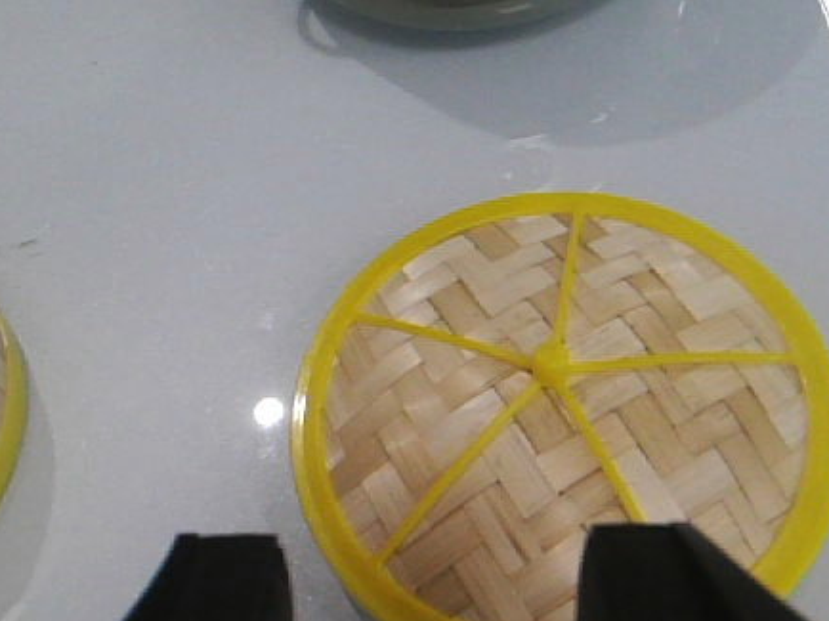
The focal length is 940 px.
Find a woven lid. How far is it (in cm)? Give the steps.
Pixel: (552, 365)
Edges: (322, 544), (805, 314)
Size in the image = √((805 - 322)² + (544 - 314)²) = 535 px
Actual size ≈ 21.8 cm
Depth = focal length × actual size / size in the image = 940 × 21.8 / 535 = 38.3 cm
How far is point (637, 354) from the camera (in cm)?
37.4
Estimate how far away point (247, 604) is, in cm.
9.4
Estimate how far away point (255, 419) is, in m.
0.42
